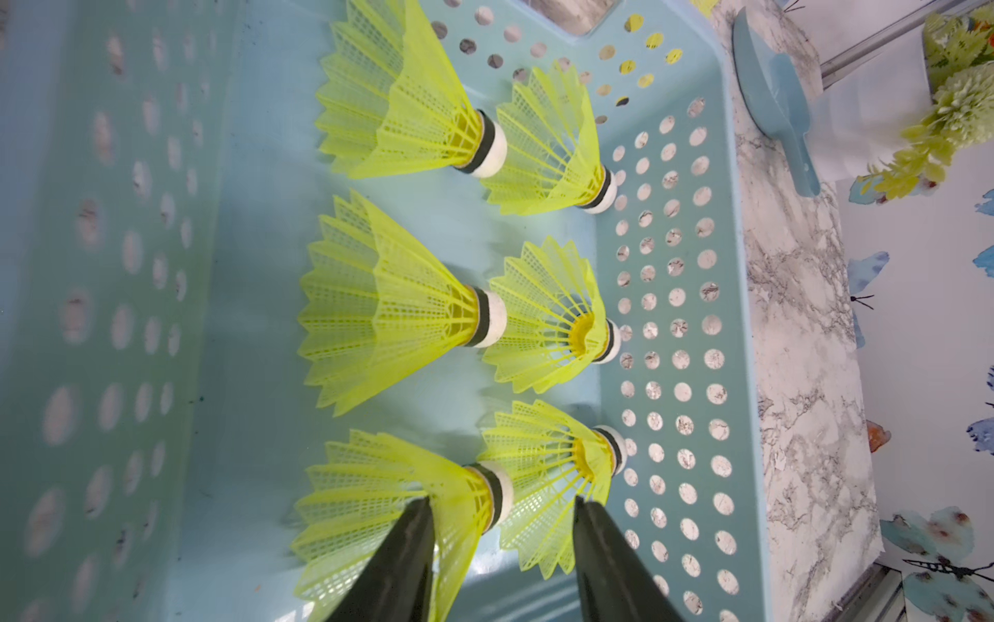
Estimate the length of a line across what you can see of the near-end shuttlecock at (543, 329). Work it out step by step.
True span ≈ 6.2 cm
Edges: (513, 257), (566, 381)
Apparent span = √((566 − 513)² + (381 − 257)²) = 135 px
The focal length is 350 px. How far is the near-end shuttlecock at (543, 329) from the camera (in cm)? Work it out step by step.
Distance = focal length × true span / apparent span = 350 × 6.2 / 135 = 16.1 cm
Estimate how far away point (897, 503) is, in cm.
49.3
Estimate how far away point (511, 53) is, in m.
0.16
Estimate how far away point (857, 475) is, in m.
0.44
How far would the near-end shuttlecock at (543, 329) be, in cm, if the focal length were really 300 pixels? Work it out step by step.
Distance = focal length × true span / apparent span = 300 × 6.2 / 135 = 13.8 cm
